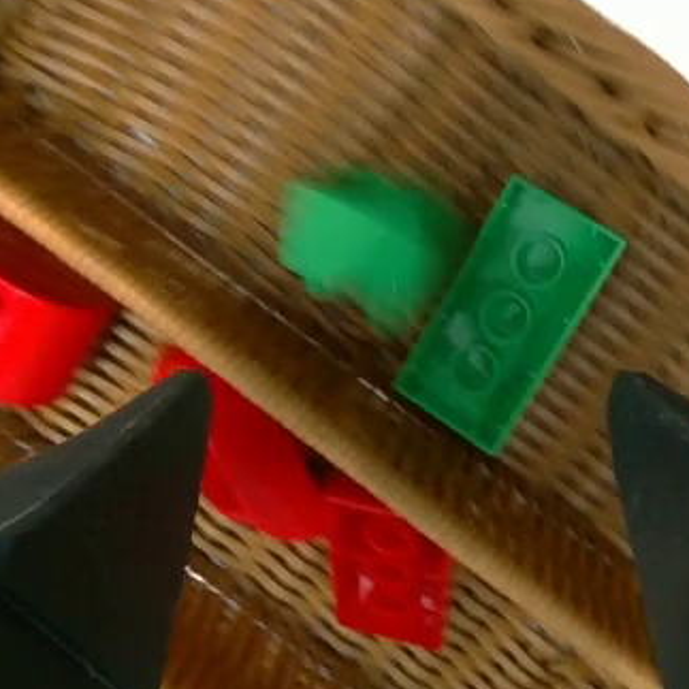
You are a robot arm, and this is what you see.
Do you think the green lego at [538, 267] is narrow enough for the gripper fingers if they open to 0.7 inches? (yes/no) No
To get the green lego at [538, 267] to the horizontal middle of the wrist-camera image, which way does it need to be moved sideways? Left
